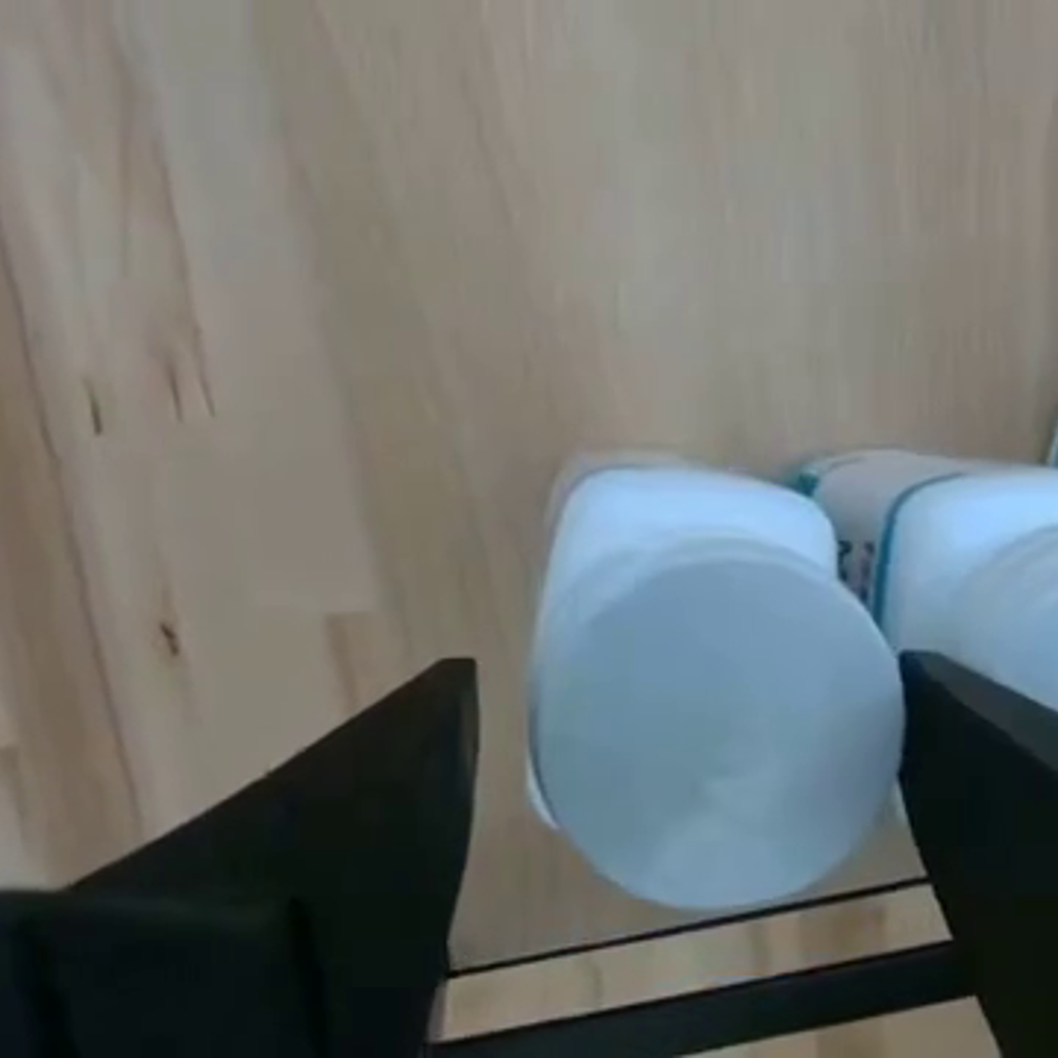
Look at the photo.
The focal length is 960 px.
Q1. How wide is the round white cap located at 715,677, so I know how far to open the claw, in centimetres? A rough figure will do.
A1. About 4 centimetres.

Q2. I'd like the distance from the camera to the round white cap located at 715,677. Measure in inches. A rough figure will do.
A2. About 4 inches.

